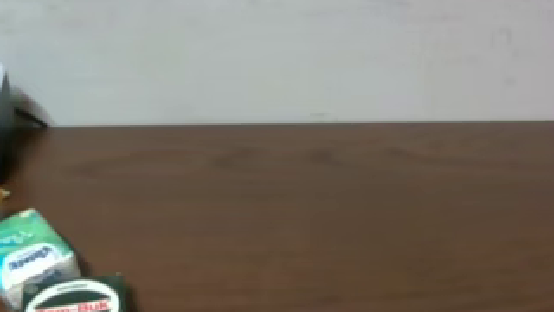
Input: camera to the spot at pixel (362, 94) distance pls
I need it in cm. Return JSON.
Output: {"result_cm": 61.7}
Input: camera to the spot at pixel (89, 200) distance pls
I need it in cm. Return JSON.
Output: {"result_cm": 46.3}
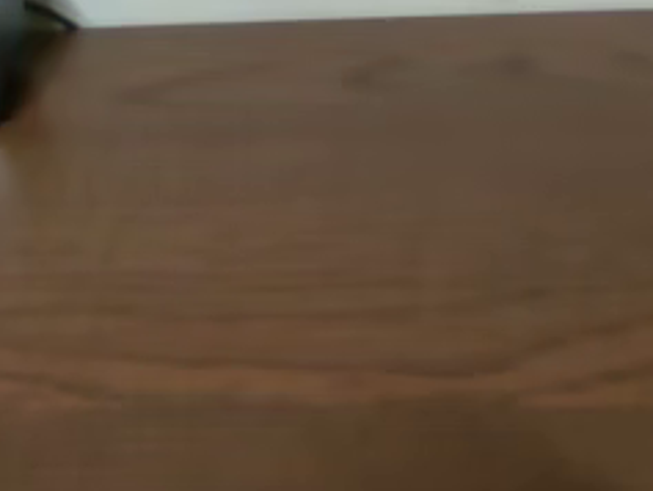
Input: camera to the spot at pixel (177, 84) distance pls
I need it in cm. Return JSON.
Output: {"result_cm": 53.4}
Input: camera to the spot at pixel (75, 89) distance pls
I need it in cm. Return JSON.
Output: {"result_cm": 53.2}
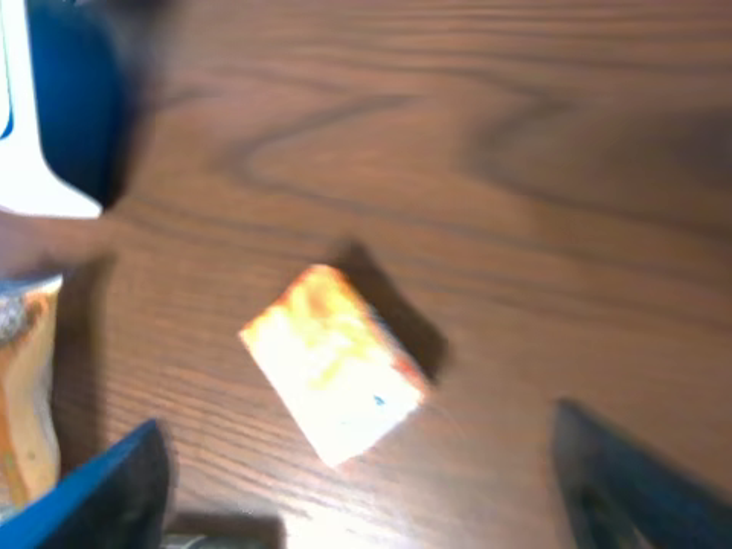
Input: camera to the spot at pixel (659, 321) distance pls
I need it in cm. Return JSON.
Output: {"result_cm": 20.4}
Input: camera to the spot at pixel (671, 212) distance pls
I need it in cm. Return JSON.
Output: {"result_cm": 20.8}
